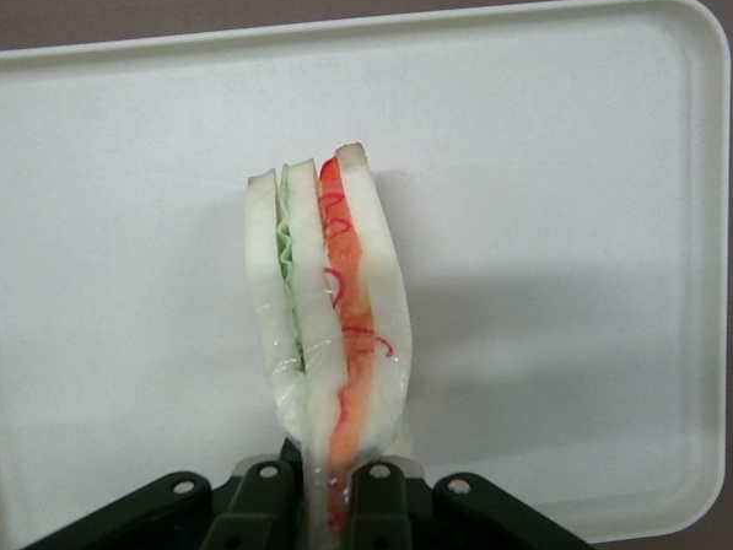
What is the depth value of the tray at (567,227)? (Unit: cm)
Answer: 23.1 centimeters, roughly.
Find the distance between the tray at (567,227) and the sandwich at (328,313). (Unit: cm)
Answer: ~14.6 centimeters
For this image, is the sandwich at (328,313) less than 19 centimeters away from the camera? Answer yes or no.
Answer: yes
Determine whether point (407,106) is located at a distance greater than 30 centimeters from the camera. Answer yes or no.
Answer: no
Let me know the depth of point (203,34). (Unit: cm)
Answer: Close to 21.3 centimeters.
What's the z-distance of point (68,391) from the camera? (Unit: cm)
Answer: Approximately 23.6 centimeters.
